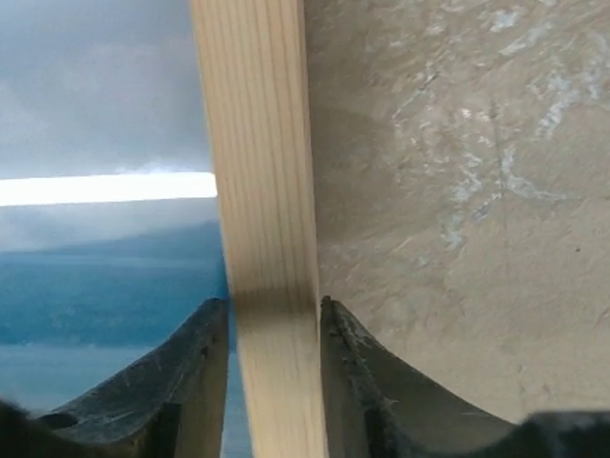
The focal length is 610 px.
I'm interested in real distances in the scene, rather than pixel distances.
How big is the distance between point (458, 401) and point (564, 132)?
0.090 m

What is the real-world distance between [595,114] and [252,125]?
0.273 ft

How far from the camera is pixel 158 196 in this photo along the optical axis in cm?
15.7

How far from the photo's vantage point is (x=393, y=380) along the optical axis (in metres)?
0.092

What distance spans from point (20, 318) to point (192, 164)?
0.076 m

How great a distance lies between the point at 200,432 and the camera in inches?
3.54

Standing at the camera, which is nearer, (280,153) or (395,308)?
(280,153)

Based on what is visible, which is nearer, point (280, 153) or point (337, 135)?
point (280, 153)

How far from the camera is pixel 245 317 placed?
0.146 m

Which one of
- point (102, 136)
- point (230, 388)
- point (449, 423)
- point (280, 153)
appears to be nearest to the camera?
point (449, 423)

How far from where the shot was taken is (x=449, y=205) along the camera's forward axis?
0.161 m

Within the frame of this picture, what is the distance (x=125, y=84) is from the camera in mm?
142

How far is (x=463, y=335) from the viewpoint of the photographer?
7.28 inches

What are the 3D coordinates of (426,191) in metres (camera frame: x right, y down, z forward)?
(0.031, -0.010, 0.159)

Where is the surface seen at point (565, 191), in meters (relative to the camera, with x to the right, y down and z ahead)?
(0.067, -0.010, 0.158)

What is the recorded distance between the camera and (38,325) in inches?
7.06

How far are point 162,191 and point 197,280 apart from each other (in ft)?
0.094

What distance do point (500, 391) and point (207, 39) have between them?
143 millimetres

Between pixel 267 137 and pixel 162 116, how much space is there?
0.034 m

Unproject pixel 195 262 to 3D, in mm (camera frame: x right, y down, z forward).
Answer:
(-30, 9, 167)

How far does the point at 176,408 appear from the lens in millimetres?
79

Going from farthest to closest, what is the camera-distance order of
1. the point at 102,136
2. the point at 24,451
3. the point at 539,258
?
the point at 539,258 > the point at 102,136 > the point at 24,451

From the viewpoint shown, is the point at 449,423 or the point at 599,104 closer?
the point at 449,423
